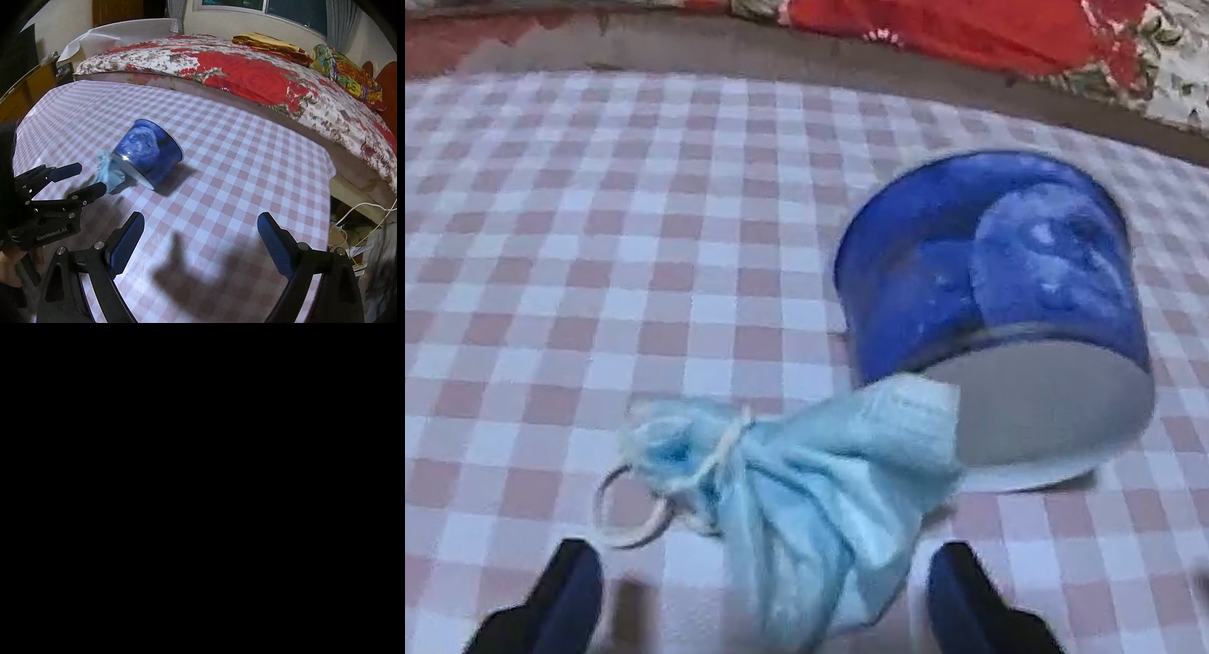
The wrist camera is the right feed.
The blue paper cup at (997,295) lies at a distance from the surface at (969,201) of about 2.5 centimetres.
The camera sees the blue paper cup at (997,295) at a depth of 12.1 centimetres.
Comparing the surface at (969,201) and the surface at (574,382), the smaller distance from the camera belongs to the surface at (969,201).
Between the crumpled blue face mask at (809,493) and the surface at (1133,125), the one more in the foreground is the crumpled blue face mask at (809,493).
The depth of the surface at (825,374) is 19.0 centimetres.
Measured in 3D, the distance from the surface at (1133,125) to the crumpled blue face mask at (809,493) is 37.9 centimetres.
